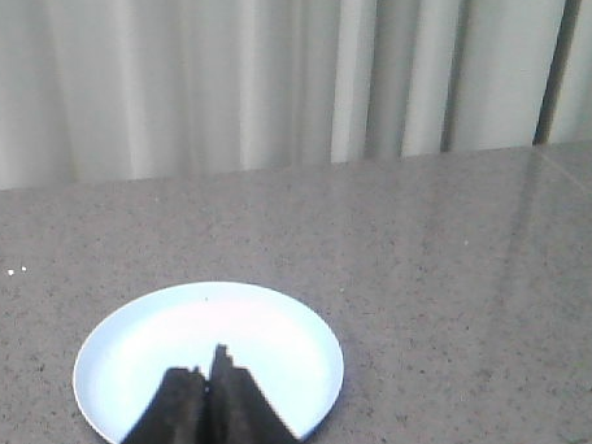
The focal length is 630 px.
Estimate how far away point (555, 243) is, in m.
0.574
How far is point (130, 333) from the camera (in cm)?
49.4
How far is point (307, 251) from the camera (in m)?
0.591
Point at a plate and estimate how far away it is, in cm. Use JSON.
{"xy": [173, 326], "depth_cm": 50.6}
